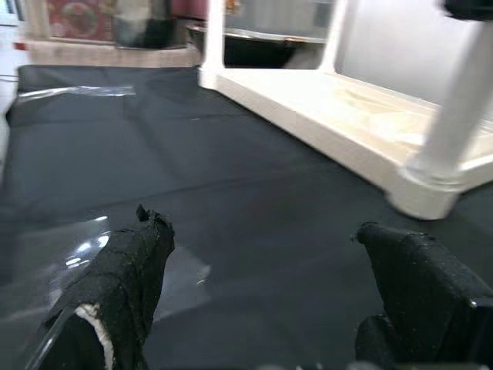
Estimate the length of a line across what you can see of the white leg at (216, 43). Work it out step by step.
Actual size ≈ 3.4 cm
Edges: (205, 42), (224, 45)
Apparent size = √((224 - 205)² + (45 - 42)²) = 19 px
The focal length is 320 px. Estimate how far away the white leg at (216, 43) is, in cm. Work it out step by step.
Distance from the camera = focal length × actual size / apparent size = 320 × 3.4 / 19 = 57.3 cm
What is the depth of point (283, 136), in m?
0.406
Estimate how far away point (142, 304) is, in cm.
7.3
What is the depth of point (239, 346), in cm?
14.9
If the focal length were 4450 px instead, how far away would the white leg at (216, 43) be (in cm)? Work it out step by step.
Distance from the camera = focal length × actual size / apparent size = 4450 × 3.4 / 19 = 796.3 cm
